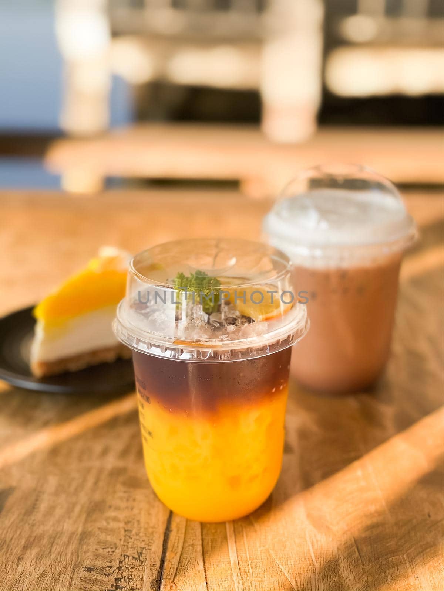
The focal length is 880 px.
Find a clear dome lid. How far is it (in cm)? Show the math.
Position in the image: (211, 301)
Edges: (120, 303), (303, 304)
Apparent size = √((303 − 120)² + (304 − 303)²) = 183 px
True size ≈ 8.6 cm
Depth = focal length × true size / apparent size = 880 × 8.6 / 183 = 41.4 cm
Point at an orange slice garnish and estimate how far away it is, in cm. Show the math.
Position in the image: (259, 303)
Edges: (229, 297), (291, 309)
Apparent size = √((291 − 229)² + (309 − 297)²) = 63 px
True size ≈ 2.9 cm
Depth = focal length × true size / apparent size = 880 × 2.9 / 63 = 40.5 cm
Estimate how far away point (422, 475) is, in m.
0.458
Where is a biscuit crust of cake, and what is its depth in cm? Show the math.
Position in the image: (80, 361)
Edges: (32, 372), (130, 349)
Apparent size = √((130 − 32)² + (372 − 349)²) = 101 px
True size ≈ 6.6 cm
Depth = focal length × true size / apparent size = 880 × 6.6 / 101 = 57.5 cm
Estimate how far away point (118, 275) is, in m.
0.579
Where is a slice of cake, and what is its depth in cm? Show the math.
Position in the image: (81, 318)
Edges: (47, 375), (121, 250)
Apparent size = √((121 − 47)² + (375 − 250)²) = 145 px
True size ≈ 9.6 cm
Depth = focal length × true size / apparent size = 880 × 9.6 / 145 = 58.3 cm
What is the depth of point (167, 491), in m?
0.431
